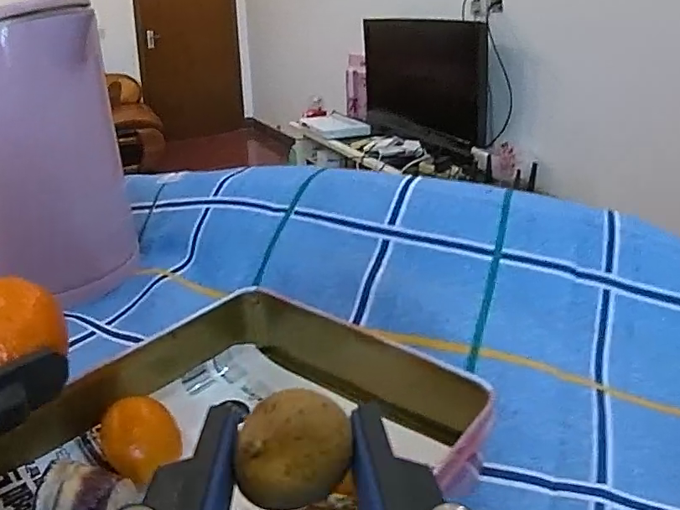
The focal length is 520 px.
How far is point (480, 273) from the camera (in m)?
0.32
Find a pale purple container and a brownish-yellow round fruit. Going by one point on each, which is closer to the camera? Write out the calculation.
Pale purple container: pixel (26, 83), depth ≈ 29.3 cm
Brownish-yellow round fruit: pixel (296, 446), depth ≈ 10.3 cm
Comparison: 10.3 < 29.3
Answer: brownish-yellow round fruit
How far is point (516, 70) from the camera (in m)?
1.51
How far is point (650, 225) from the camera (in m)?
0.29
